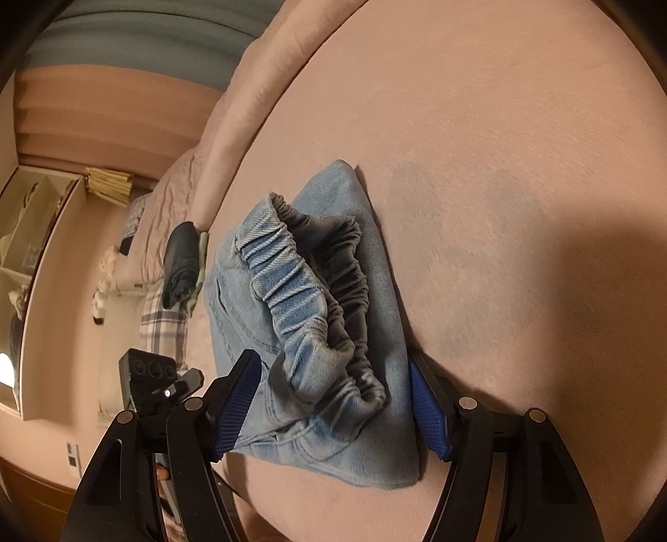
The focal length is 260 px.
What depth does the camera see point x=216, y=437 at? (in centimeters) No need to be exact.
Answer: 6
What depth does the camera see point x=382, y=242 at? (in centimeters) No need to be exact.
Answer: 13
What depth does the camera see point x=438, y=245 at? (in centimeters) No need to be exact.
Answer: 11
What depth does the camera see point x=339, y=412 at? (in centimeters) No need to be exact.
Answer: 9
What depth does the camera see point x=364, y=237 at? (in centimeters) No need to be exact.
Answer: 13
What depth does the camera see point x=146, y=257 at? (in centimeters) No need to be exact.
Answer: 85
